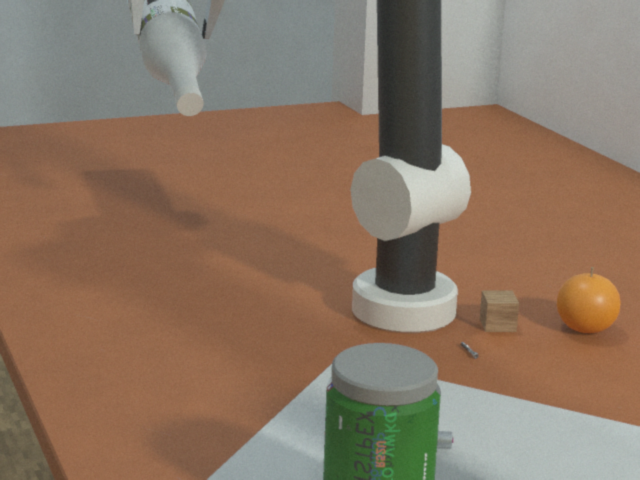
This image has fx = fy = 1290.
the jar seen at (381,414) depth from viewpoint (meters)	0.92
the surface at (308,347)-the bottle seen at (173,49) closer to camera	surface at (308,347)
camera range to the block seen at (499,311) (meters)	1.33
